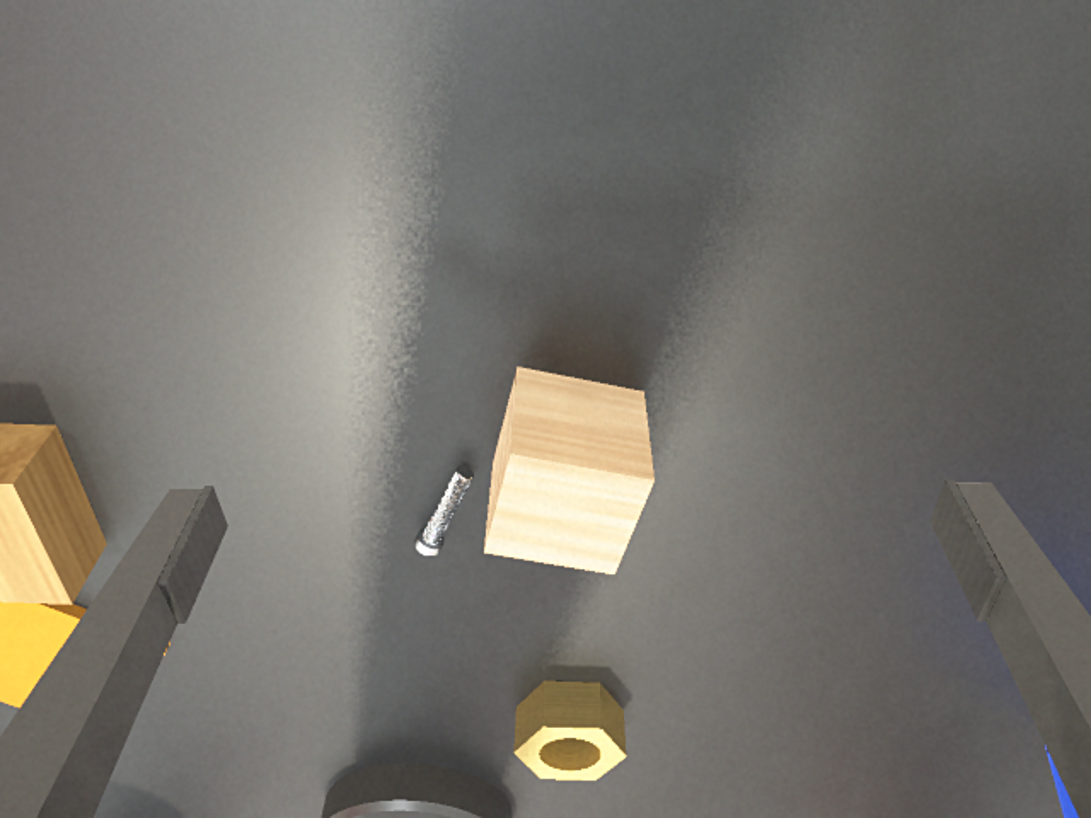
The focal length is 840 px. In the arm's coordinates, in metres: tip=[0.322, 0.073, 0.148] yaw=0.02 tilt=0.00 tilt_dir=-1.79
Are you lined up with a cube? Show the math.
Cube: pixel (568, 472)
Going straight down, the gripper lands at: (571, 198)
Offset right in the image ≈ -0.001 m
Offset up in the image ≈ -0.057 m
Image right, in the arm's axes = (cos(yaw), sin(yaw)) = (cos(0.02), sin(0.02)) = (1.000, 0.020)
Image up, in the arm's axes = (-sin(yaw), cos(yaw)) = (-0.020, 1.000)
Move = offset right × image right + offset up × image up = -0.001 × (1.000, 0.020) + (-0.057) × (-0.020, 1.000) = (0.000, -0.057) m
New position = tip + move = (0.322, 0.073) + (0.000, -0.057) = (0.322, 0.016) m
Length of the move = √(0.000² + (-0.057)²) = 0.057 m
Lined up (within 0.02 m)? 0.057 ≥ 0.02, so no
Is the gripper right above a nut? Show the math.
Nut: pixel (570, 718)
Going straight down, the gripper lands at: (571, 198)
Offset right in the image ≈ -0.001 m
Offset up in the image ≈ -0.205 m
Image right, in the arm's axes = (cos(yaw), sin(yaw)) = (cos(0.02), sin(0.02)) = (1.000, 0.020)
Image up, in the arm's axes = (-sin(yaw), cos(yaw)) = (-0.020, 1.000)
Move = offset right × image right + offset up × image up = -0.001 × (1.000, 0.020) + (-0.205) × (-0.020, 1.000) = (0.003, -0.205) m
New position = tip + move = (0.322, 0.073) + (0.003, -0.205) = (0.325, -0.132) m
Length of the move = √(0.003² + (-0.205)²) = 0.205 m
Lined up (within 0.02 m)? 0.205 ≥ 0.02, so no
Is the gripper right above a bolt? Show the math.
Bolt: pixel (444, 513)
Going straight down, the gripper lands at: (571, 198)
Offset right in the image ≈ -0.041 m
Offset up in the image ≈ -0.103 m
Image right, in the arm's axes = (cos(yaw), sin(yaw)) = (cos(0.02), sin(0.02)) = (1.000, 0.020)
Image up, in the arm's axes = (-sin(yaw), cos(yaw)) = (-0.020, 1.000)
Move = offset right × image right + offset up × image up = -0.041 × (1.000, 0.020) + (-0.103) × (-0.020, 1.000) = (-0.039, -0.104) m
New position = tip + move = (0.322, 0.073) + (-0.039, -0.104) = (0.283, -0.031) m
Length of the move = √((-0.039)² + (-0.104)²) = 0.111 m
Lined up (within 0.02 m)? 0.111 ≥ 0.02, so no
